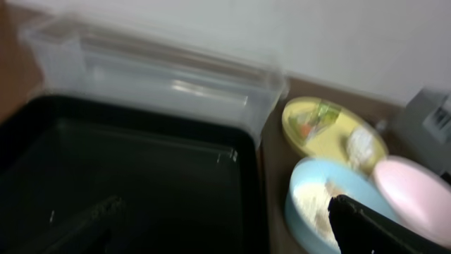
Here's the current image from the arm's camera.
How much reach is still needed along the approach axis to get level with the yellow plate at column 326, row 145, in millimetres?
266 mm
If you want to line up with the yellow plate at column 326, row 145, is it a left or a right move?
right
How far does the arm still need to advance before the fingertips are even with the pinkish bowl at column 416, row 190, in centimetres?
17.6 cm
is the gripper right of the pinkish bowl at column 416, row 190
no
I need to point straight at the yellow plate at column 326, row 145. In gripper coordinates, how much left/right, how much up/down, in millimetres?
right 169 mm and down 127 mm
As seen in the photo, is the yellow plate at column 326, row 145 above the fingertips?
yes
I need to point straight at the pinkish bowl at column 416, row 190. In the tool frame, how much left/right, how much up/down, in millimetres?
right 265 mm and down 147 mm
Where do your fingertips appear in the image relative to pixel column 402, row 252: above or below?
above
